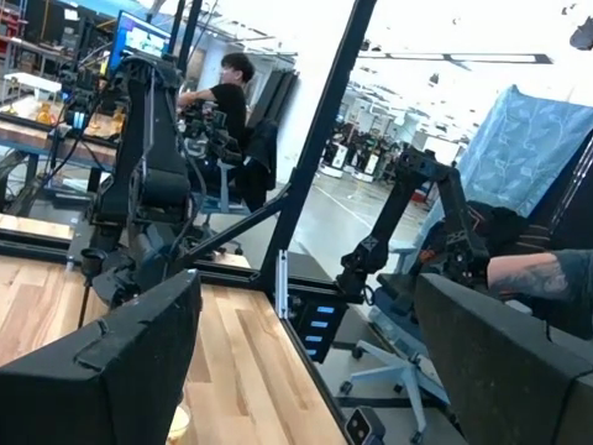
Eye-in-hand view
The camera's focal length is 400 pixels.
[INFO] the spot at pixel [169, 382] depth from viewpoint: 0.08 metres
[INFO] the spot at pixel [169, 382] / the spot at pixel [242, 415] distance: 0.55 metres
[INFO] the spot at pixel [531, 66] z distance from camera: 3.92 metres
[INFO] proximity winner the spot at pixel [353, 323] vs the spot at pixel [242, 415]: The spot at pixel [242, 415]
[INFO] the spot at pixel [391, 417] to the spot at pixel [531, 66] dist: 3.53 metres
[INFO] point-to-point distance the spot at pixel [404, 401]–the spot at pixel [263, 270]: 1.86 metres
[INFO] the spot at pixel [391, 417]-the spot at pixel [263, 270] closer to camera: The spot at pixel [263, 270]
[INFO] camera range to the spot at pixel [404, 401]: 2.38 metres
